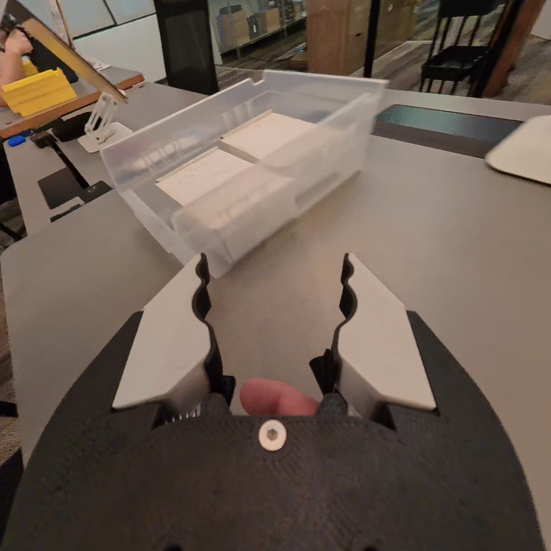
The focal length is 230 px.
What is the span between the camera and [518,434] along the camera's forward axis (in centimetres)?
14.7

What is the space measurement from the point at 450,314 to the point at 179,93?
4.431ft

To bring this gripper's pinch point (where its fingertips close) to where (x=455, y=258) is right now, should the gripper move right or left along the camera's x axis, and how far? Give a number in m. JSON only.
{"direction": "right", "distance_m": 0.177}

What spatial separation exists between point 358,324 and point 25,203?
0.970m

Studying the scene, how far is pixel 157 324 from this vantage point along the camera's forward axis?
0.081 metres

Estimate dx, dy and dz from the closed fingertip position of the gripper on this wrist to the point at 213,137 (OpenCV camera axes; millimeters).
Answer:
(-96, -198, 205)

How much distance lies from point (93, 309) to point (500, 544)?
0.341m

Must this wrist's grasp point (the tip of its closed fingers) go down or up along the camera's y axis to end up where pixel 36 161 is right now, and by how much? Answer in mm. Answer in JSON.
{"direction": "up", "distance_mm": 403}

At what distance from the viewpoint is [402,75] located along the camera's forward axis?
2.469 metres

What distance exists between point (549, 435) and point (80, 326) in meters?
0.407

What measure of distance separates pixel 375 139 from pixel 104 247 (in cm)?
45.5

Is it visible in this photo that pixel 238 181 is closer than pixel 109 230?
Yes

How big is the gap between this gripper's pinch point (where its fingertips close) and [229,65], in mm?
5364

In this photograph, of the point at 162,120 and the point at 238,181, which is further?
the point at 162,120

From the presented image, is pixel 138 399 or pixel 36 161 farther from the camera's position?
pixel 36 161

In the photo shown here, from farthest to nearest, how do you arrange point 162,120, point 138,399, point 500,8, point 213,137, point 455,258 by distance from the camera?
point 500,8
point 213,137
point 162,120
point 455,258
point 138,399

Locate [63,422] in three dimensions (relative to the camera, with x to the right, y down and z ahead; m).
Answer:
(-0.050, 0.035, 0.055)

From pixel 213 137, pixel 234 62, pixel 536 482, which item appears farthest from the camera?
pixel 234 62

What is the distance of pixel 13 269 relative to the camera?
342 mm

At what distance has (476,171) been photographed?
0.295 meters

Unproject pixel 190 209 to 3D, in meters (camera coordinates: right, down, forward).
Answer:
(-0.068, -0.053, 0.185)

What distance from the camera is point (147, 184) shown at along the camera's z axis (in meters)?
0.334

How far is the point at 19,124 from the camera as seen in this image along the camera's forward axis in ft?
3.626

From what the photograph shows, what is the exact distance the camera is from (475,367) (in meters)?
0.172

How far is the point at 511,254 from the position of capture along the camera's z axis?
220 millimetres

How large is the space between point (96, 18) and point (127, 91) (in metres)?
3.705

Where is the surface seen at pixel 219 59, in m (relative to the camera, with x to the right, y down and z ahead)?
(-0.987, -3.794, 4.067)
